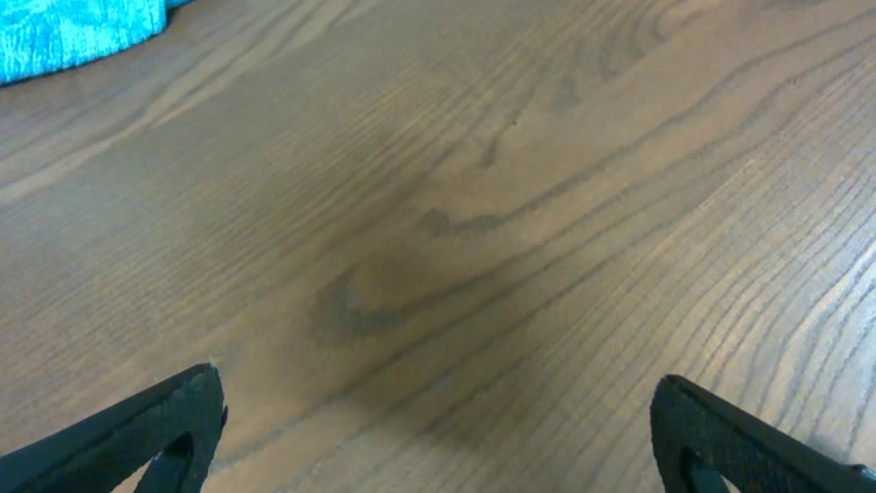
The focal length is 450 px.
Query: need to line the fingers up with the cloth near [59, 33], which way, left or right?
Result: left
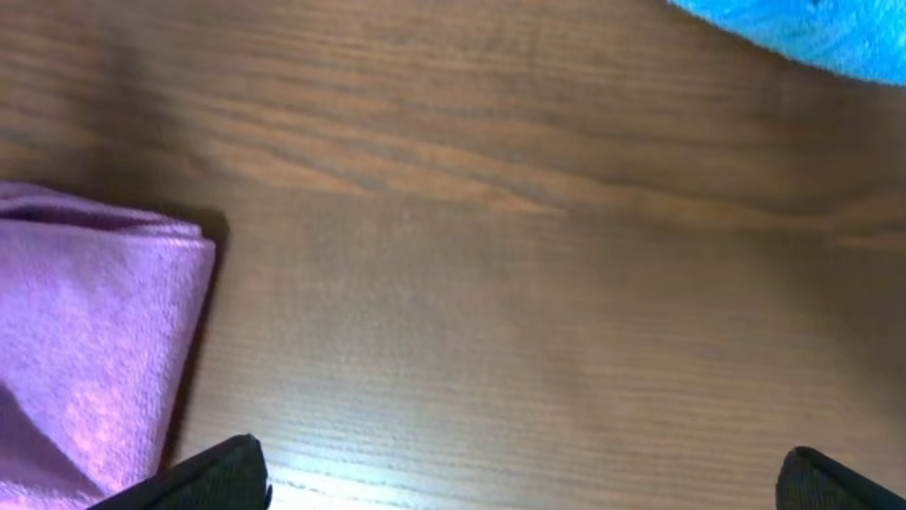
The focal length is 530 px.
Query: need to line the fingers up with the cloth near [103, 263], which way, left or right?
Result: left
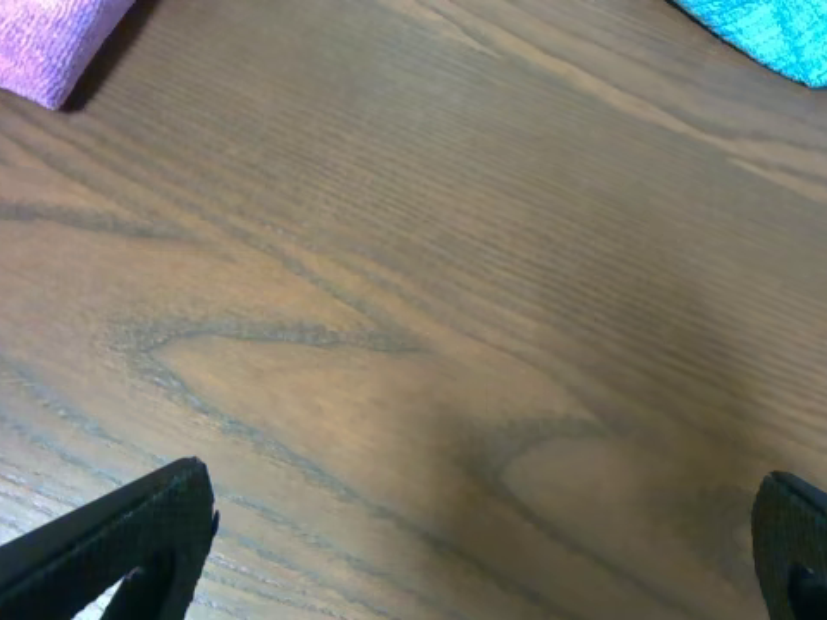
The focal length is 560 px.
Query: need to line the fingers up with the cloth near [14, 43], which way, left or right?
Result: left
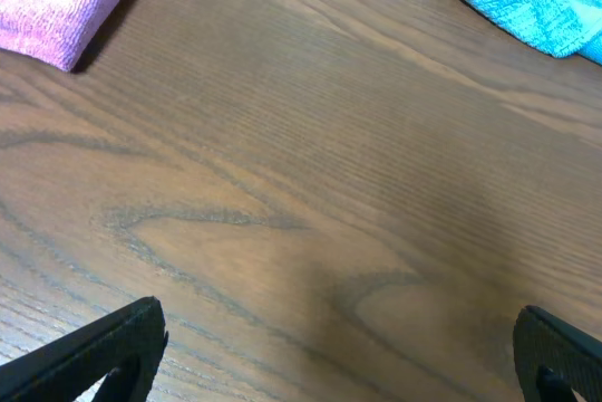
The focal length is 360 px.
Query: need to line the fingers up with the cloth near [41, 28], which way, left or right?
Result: left
